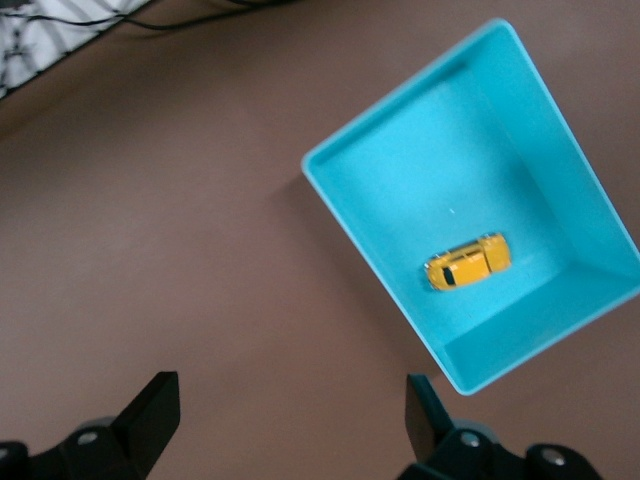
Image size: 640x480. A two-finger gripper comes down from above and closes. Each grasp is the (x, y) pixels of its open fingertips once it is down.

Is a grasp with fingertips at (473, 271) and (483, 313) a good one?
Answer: No

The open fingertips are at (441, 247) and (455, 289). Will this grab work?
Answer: Yes

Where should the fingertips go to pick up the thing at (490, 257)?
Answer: [[450, 235], [473, 290]]

